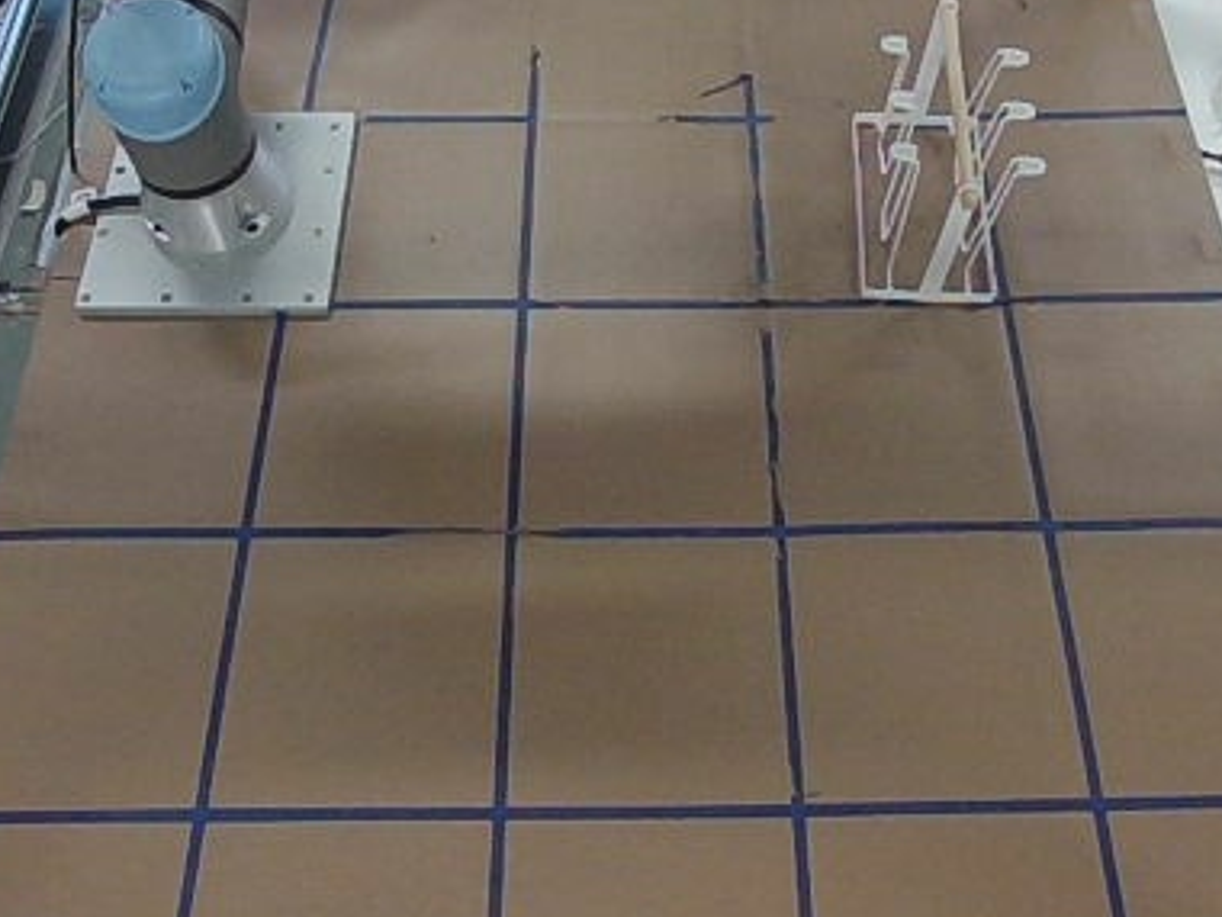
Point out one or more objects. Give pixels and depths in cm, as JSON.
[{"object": "white wire cup rack", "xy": [927, 197], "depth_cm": 123.4}]
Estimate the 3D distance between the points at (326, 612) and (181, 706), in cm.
13.6
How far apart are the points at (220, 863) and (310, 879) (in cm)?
7.2
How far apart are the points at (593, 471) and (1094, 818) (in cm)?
50.3
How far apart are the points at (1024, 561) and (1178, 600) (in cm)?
13.2
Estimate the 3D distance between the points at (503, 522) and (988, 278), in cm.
53.9
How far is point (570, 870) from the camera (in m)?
0.927
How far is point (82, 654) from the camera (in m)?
1.009
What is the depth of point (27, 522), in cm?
106.9
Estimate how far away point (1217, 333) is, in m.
1.155
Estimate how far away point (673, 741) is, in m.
0.974
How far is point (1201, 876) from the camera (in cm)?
91.4
